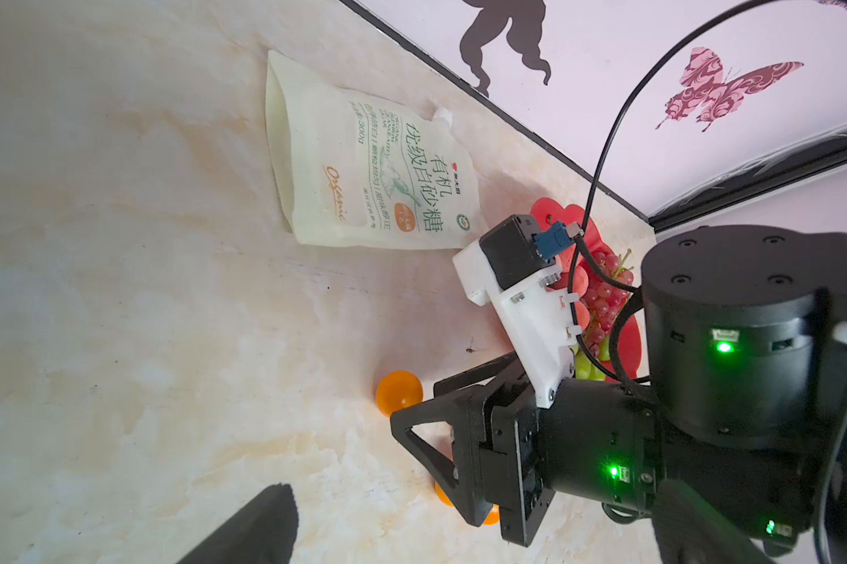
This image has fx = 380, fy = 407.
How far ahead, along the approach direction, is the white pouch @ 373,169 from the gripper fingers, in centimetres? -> 26.3
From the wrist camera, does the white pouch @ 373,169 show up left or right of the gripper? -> left
